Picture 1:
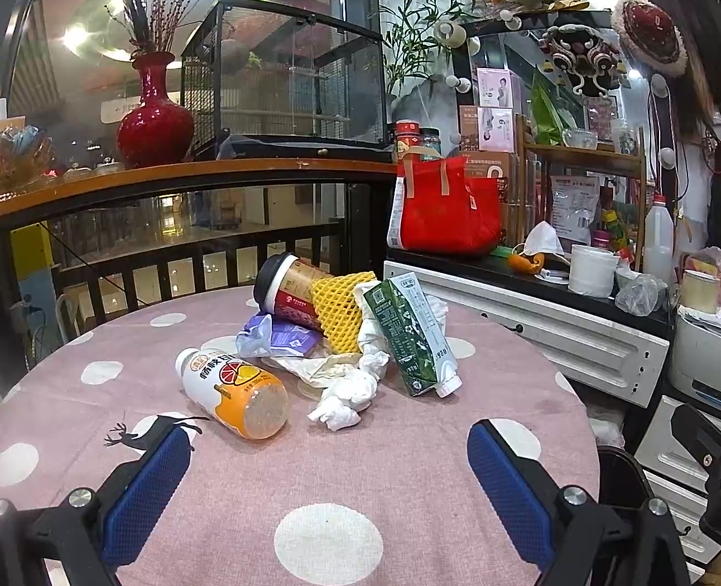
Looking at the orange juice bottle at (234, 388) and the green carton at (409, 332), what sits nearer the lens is the orange juice bottle.
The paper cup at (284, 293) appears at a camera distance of 40.9 cm.
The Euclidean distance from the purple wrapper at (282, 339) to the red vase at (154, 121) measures 76.5 cm.
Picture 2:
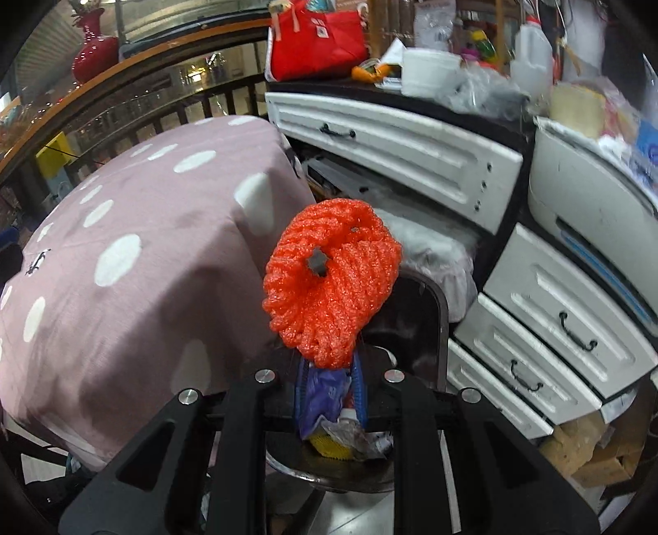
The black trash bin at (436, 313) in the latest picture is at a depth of 31.4 cm.
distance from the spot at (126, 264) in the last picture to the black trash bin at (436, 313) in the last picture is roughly 36.0 cm
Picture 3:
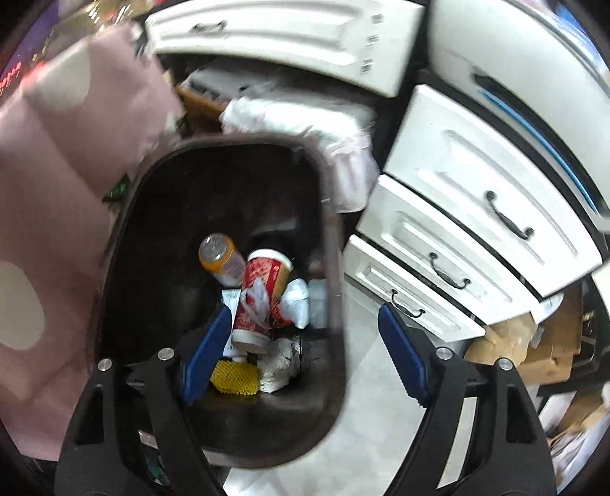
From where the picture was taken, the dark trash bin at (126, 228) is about 17.7 cm away.
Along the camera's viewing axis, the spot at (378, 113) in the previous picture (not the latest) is 41.0 cm out.
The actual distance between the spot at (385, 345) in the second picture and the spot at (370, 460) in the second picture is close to 24.1 cm.
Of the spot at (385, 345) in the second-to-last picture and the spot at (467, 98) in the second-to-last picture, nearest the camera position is the spot at (467, 98) in the second-to-last picture.
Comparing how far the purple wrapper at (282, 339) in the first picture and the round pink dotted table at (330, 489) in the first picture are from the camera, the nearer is the round pink dotted table.
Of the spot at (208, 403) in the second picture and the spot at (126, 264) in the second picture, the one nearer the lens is the spot at (208, 403) in the second picture.
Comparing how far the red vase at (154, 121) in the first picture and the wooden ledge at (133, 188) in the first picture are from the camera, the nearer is the wooden ledge.
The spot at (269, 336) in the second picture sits 29.5 cm from the camera.
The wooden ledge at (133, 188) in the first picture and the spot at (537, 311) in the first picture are 85.6 cm apart.
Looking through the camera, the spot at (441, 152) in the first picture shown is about 115.1 cm away.
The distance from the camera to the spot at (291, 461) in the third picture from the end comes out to 24.9 cm.
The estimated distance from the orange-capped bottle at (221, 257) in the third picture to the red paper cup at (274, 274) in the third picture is 9.2 cm.
